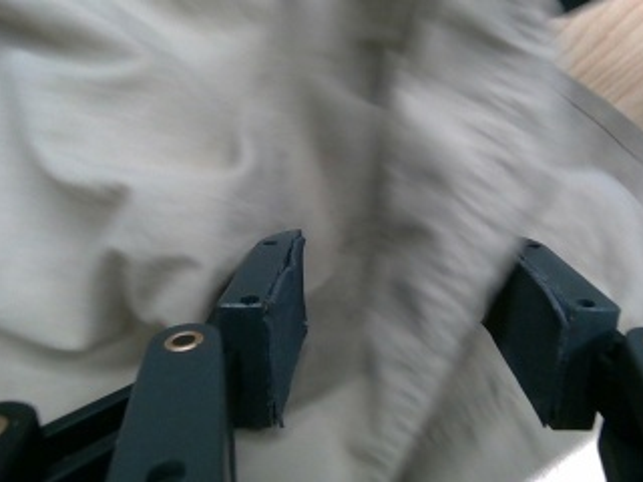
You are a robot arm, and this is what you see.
distance camera the spot at pixel (85,374)
A rough figure will do.
around 127 mm
In this image, which is closer: the spot at pixel (13,242) or the spot at pixel (503,322)?
the spot at pixel (503,322)
What depth does the camera see the spot at pixel (501,306) at? A rough figure will do.
around 92 mm
Straight-line distance, the spot at pixel (252,276) to the spot at pixel (503,322)? A rough figure will do.
around 54 mm
What distance is the spot at pixel (252,276) from the camera at? A rough figure will do.
around 84 mm
Is the separation between the spot at pixel (11,81) and the camera under 60 mm?
no
Could you estimate how far the spot at pixel (581,97) is from the camera? A rough figure will do.
around 189 mm
